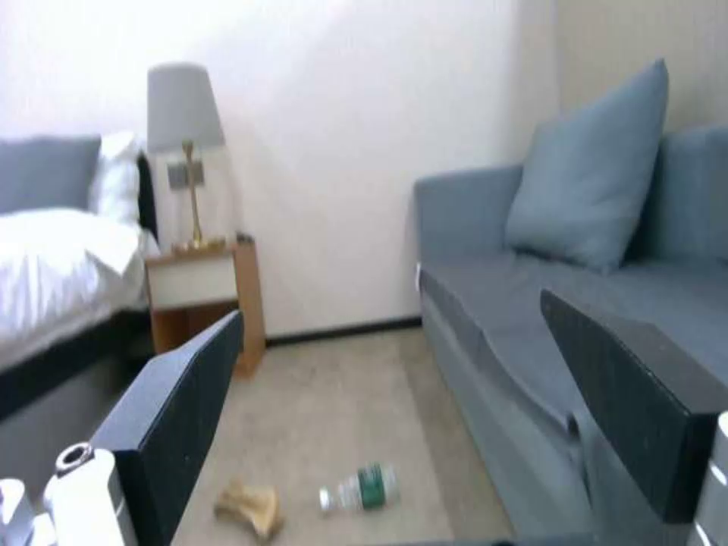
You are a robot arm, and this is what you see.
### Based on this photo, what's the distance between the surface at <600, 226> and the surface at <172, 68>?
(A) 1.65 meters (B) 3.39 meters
A

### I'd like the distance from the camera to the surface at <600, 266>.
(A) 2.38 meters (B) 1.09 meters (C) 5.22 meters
B

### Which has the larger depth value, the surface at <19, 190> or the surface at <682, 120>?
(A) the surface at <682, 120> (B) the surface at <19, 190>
B

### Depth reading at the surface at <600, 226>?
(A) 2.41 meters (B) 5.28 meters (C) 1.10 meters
C

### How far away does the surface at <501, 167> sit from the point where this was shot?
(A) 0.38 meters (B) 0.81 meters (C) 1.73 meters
C

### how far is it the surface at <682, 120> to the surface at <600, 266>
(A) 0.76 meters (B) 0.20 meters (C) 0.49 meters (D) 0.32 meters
C

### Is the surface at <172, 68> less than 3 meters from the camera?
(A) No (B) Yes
B

